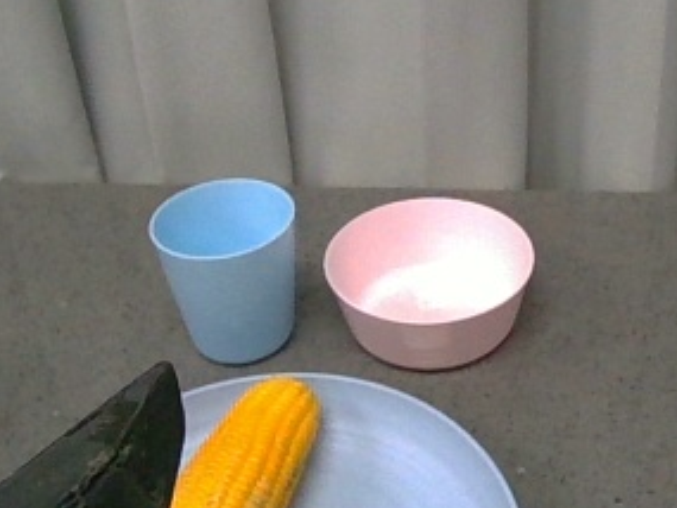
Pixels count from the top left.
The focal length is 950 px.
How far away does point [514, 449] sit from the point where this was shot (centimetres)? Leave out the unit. 47.5
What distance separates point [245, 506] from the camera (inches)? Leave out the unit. 16.2
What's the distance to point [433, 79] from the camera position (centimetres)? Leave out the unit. 63.3
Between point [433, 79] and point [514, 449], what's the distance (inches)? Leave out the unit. 10.6
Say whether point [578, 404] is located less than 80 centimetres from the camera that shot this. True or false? true
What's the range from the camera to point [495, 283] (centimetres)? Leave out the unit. 56.6
